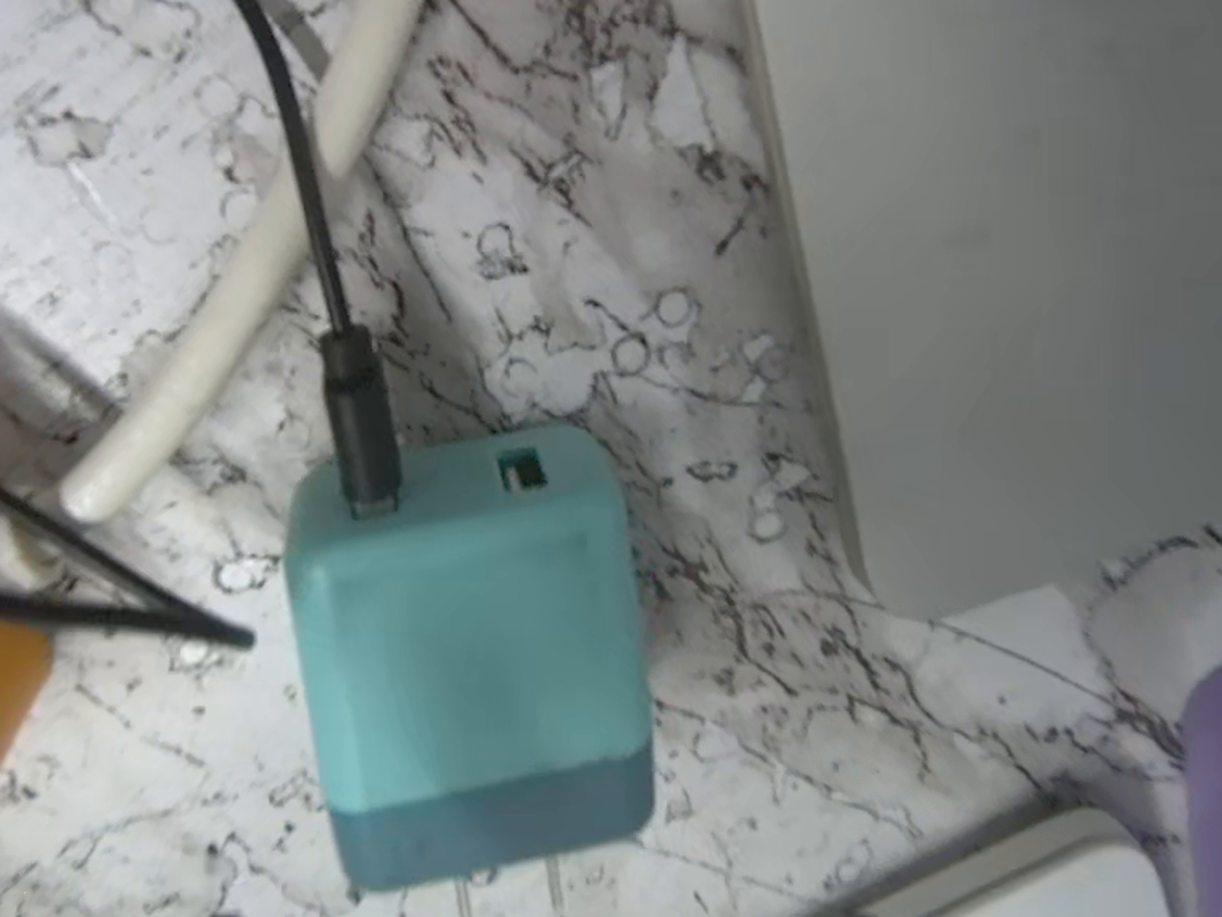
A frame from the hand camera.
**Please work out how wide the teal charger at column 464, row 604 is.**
about 0.039 m

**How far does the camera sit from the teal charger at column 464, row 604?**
about 0.121 m

